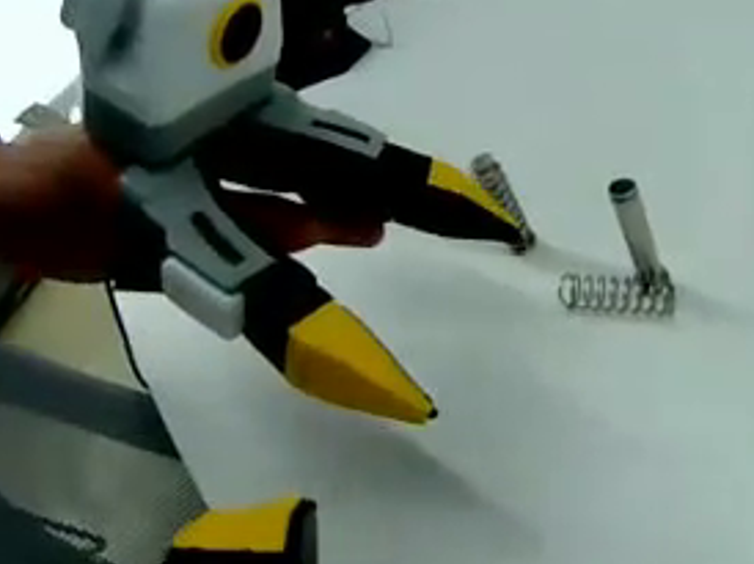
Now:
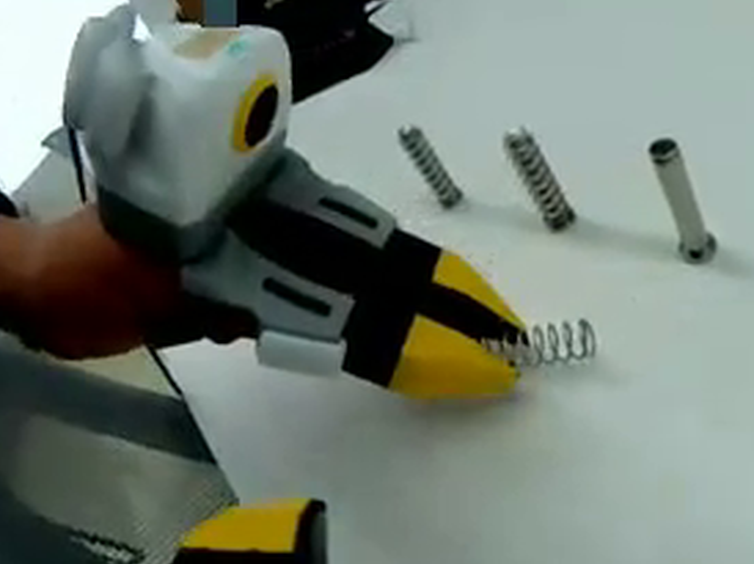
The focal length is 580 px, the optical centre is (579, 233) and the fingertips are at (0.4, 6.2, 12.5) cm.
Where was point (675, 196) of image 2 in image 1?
[632, 234]
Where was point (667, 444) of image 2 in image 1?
[627, 469]
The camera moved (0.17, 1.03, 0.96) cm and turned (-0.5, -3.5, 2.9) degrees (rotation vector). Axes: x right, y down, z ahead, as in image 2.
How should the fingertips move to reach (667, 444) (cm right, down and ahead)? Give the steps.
In image 1: (627, 469)
Lens distortion: too large to triangulate
Depth by eye ~ 19.1 cm
Right of the camera ~ 3.0 cm
Down from the camera ~ 7.3 cm
From the fingertips = (right, down, depth) - fingertips = (3.0, 7.3, 19.1) - (0.4, 6.2, 12.5) = (2.6, 1.1, 6.6) cm
If I closed now, would that point be between the fingertips? no
